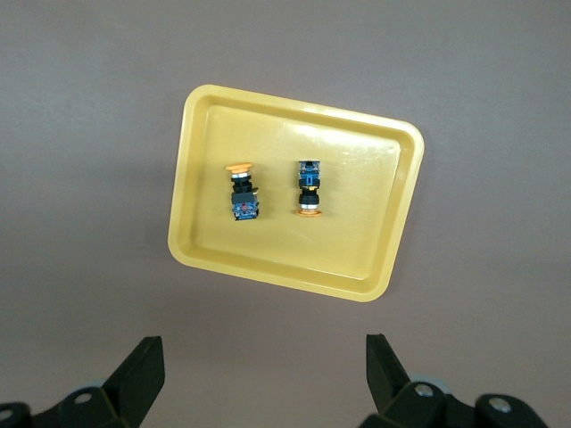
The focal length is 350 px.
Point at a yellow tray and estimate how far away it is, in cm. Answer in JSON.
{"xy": [340, 253], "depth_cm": 52.7}
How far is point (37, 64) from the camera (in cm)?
50.9
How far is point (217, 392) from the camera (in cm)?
58.9
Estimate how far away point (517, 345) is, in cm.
52.9
